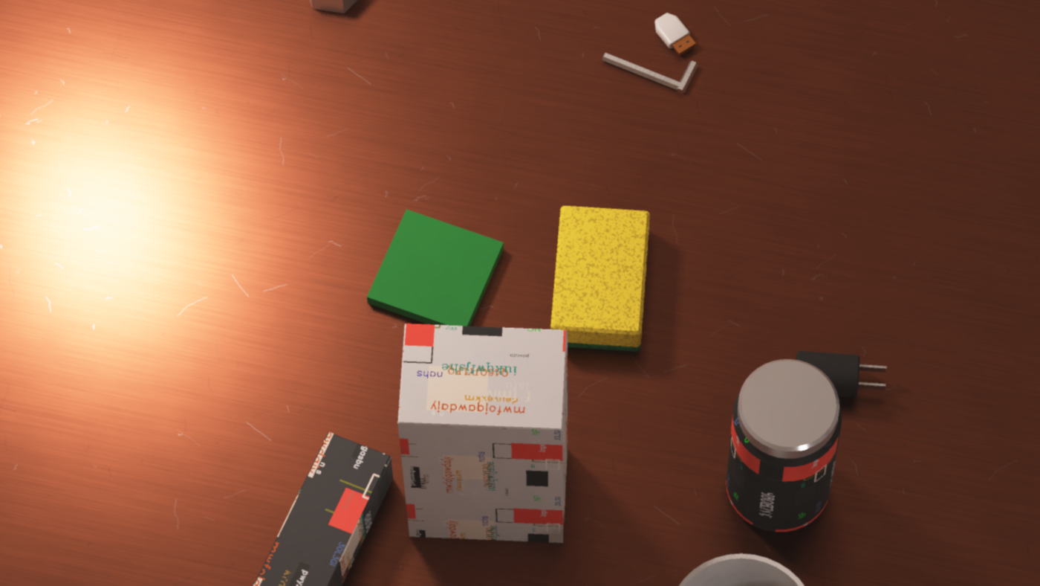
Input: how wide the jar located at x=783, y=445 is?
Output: roughly 0.2 feet
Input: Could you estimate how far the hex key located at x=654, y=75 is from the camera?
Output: roughly 8.1 feet
